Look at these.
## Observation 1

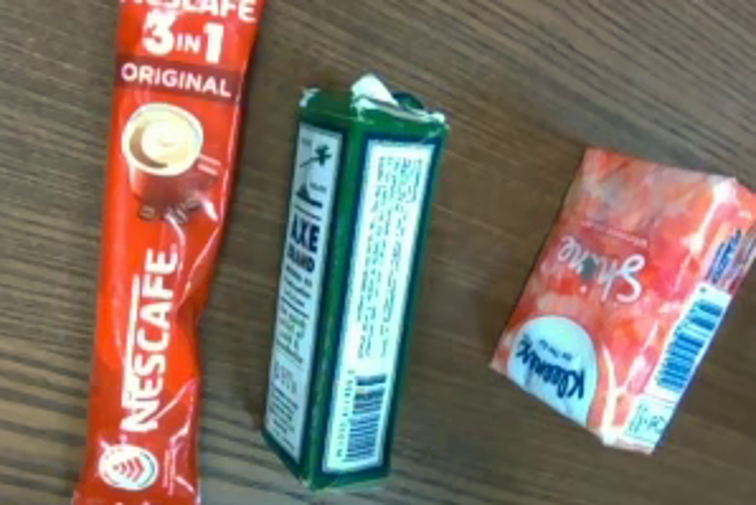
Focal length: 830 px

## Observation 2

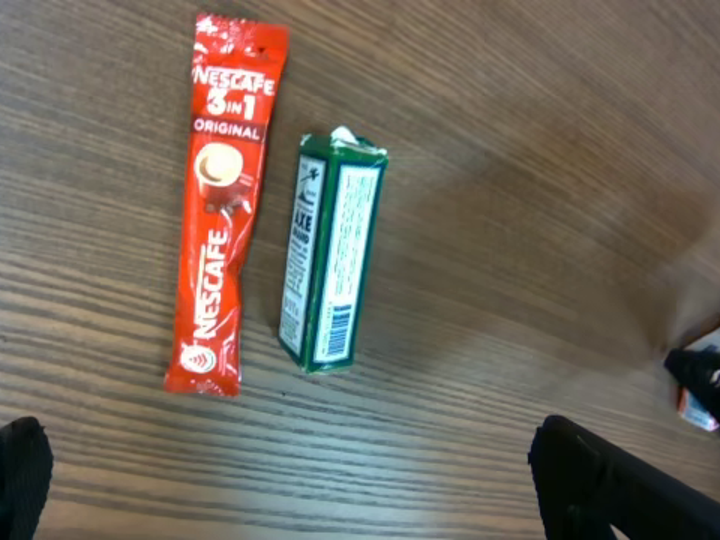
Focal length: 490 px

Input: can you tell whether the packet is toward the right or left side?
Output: Left
